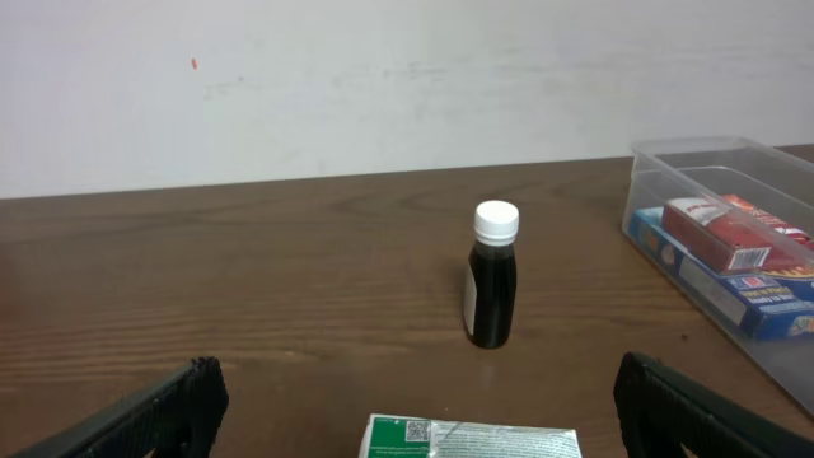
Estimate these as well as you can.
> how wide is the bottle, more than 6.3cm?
no
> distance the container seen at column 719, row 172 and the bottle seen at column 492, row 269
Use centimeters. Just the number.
31.2
